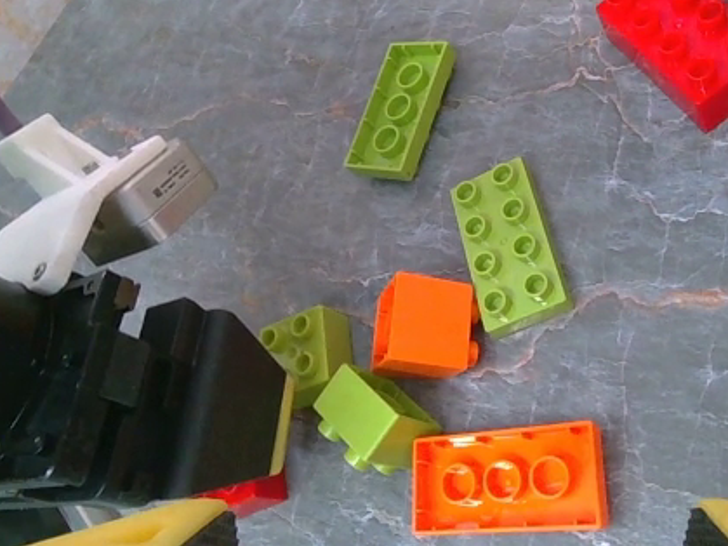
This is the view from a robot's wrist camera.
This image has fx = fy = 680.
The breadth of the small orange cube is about 4 centimeters.
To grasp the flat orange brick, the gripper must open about 3 centimeters.
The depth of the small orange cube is 24 centimeters.
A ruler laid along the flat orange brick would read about 6 centimeters.
